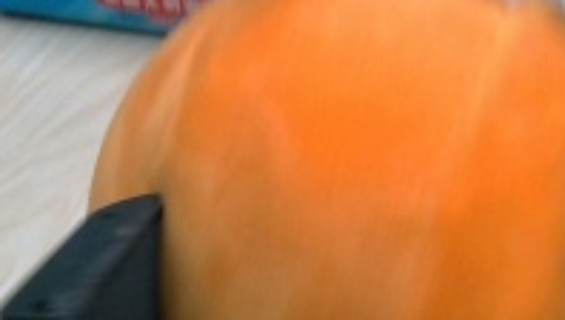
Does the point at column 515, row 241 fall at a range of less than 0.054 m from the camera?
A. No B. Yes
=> A
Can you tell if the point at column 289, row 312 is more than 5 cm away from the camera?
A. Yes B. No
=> A
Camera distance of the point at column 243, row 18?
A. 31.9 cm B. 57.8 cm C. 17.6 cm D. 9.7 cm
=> D
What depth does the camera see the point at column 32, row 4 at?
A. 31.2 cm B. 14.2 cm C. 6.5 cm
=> A
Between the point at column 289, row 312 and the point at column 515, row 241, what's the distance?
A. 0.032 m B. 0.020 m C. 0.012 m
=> A
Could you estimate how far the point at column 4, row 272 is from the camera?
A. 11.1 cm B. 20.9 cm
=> B
